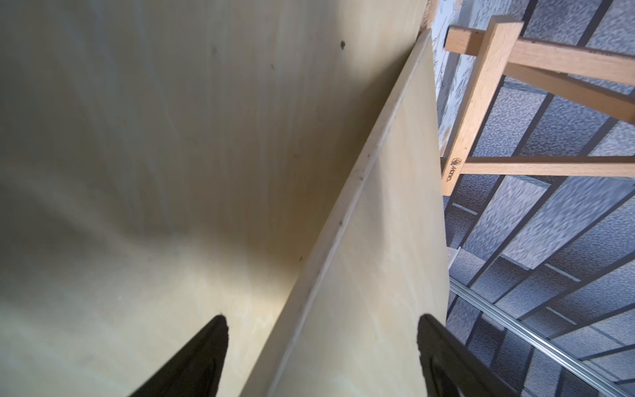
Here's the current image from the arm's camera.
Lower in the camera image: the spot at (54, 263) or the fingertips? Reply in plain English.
The fingertips are lower in the camera image.
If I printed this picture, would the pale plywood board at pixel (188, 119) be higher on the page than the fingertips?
Yes.
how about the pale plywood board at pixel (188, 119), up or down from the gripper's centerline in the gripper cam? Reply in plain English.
It has to go up to point at the pale plywood board at pixel (188, 119).
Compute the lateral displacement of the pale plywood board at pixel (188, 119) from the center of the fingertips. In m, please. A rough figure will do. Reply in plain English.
0.05 m left, roughly.
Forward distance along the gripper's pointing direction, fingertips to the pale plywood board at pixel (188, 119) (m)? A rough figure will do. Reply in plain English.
Roughly 0.02 m ahead of the tips.
